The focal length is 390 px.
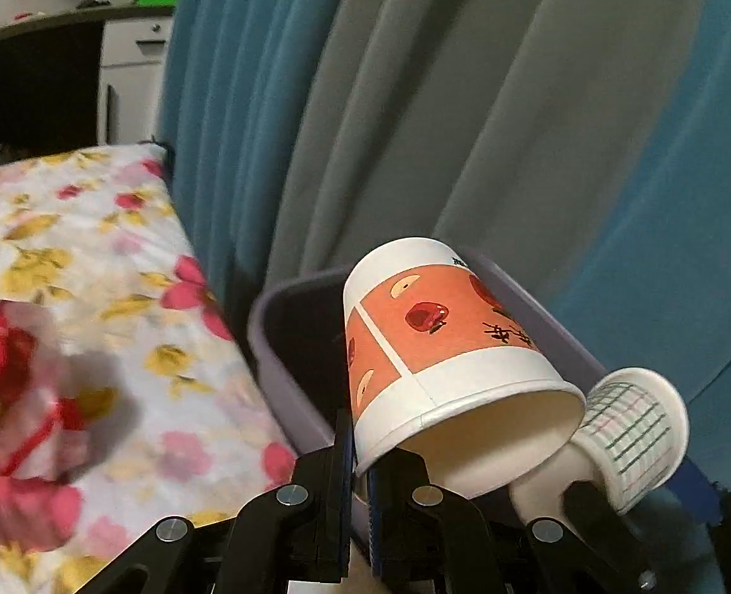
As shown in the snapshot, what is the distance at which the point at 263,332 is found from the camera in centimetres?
18.7

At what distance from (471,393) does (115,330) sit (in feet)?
0.703

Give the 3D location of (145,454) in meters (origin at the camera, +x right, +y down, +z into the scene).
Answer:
(-0.109, 0.075, 0.155)

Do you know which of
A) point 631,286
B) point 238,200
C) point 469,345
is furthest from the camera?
point 238,200

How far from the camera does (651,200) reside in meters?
0.215

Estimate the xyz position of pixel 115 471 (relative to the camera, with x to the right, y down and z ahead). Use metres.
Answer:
(-0.121, 0.082, 0.142)

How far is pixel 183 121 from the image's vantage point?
77.2 cm

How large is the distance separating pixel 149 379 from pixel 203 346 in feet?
0.131

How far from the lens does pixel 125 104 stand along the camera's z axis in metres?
0.892

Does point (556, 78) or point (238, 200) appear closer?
point (556, 78)

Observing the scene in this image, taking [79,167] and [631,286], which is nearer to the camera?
[631,286]

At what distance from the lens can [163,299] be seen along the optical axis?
23.1 cm

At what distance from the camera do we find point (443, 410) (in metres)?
0.076

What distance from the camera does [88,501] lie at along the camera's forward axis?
0.125 meters

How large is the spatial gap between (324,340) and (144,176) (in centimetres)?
25.7

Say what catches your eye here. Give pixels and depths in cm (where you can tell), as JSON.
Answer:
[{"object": "red wrapper", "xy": [4, 379]}, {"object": "bed", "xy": [47, 253], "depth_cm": 22.1}, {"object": "orange paper cup", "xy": [440, 367], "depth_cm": 8.7}]

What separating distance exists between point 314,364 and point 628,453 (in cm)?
21.1

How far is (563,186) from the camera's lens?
26.7 centimetres
